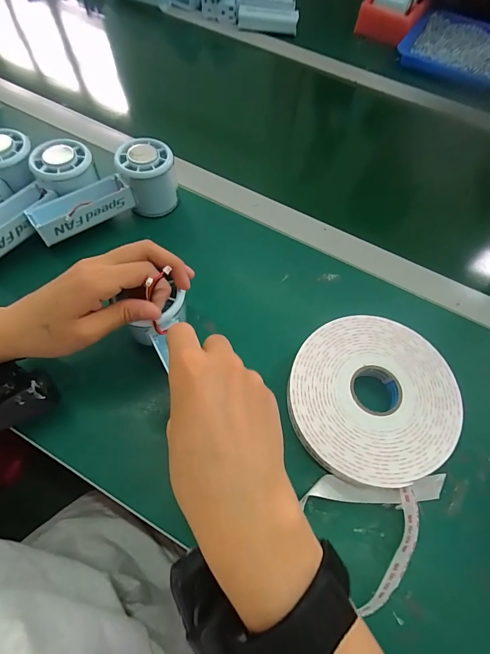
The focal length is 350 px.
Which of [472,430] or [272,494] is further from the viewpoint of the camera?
[472,430]

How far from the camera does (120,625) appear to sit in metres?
0.242

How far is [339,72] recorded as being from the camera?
0.560 m

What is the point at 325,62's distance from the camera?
56.6 cm

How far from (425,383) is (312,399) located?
0.100 m

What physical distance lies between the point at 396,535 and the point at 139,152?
412 millimetres

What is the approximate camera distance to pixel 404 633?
0.227 m

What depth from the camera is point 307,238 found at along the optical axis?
1.320 feet

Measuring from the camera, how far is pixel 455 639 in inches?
8.88

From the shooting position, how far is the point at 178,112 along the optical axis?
1085 mm

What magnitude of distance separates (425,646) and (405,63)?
29.50 inches

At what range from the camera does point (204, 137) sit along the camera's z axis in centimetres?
117.5

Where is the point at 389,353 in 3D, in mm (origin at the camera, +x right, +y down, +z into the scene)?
(128, 24, 303)

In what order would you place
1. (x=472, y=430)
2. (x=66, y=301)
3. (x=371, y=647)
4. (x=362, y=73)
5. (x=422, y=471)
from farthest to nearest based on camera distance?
1. (x=362, y=73)
2. (x=472, y=430)
3. (x=422, y=471)
4. (x=66, y=301)
5. (x=371, y=647)

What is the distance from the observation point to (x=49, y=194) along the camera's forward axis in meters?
0.352

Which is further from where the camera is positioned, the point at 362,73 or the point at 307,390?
the point at 362,73

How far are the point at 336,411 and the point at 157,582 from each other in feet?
0.845

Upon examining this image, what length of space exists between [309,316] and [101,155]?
13.00 inches

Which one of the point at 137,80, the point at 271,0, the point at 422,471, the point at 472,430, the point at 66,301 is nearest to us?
the point at 66,301

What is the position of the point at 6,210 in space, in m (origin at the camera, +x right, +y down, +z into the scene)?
(-0.225, -0.110, 0.341)

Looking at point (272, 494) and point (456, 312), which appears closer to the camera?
point (272, 494)

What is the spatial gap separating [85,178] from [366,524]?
398 mm

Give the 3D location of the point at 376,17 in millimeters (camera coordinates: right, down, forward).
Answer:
(227, -529, 594)
